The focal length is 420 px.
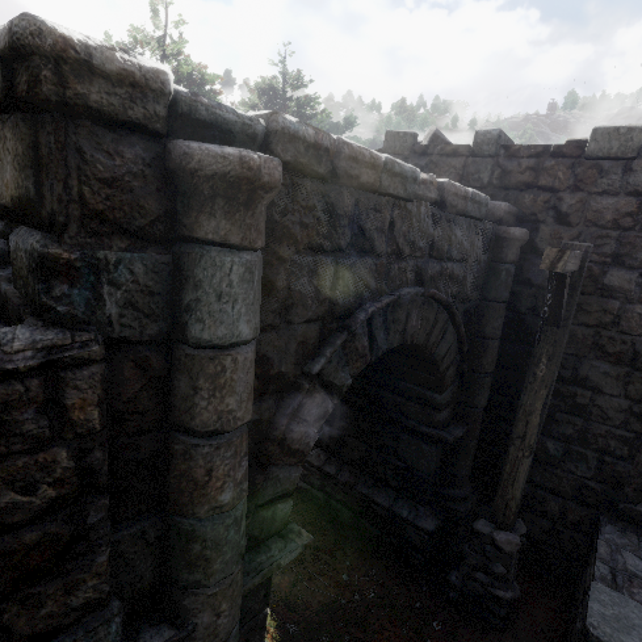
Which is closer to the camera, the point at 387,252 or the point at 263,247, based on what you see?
the point at 263,247

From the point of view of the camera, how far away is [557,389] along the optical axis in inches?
227

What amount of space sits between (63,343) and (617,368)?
608cm

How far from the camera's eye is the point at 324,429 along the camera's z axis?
275 inches

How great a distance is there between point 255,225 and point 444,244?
2.75 m

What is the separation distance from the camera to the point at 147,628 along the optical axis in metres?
2.45

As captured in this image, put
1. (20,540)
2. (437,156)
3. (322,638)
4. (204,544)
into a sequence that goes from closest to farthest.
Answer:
(20,540)
(204,544)
(322,638)
(437,156)

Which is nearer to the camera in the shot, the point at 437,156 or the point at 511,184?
the point at 511,184

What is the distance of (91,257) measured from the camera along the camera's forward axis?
1846mm

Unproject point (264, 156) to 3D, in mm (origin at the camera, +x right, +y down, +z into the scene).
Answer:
(-265, -774, 2033)

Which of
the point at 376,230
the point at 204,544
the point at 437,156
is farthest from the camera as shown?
the point at 437,156

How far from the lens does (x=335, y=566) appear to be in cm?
576

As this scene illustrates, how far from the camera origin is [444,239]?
4.33 meters

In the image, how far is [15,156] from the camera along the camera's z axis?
1.85m

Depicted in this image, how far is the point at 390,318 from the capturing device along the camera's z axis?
3867mm

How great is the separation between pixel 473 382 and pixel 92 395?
199 inches

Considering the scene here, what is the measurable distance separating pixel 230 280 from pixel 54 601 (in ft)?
5.60

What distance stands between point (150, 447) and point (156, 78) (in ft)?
5.84

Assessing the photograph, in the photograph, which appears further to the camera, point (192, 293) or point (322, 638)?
point (322, 638)

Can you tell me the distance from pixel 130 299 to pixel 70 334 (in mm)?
312

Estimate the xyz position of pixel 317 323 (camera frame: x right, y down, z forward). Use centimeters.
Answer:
(-3, 2, 310)

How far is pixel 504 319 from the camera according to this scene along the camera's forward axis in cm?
603

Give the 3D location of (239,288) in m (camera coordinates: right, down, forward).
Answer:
(-0.41, -0.16, 2.17)
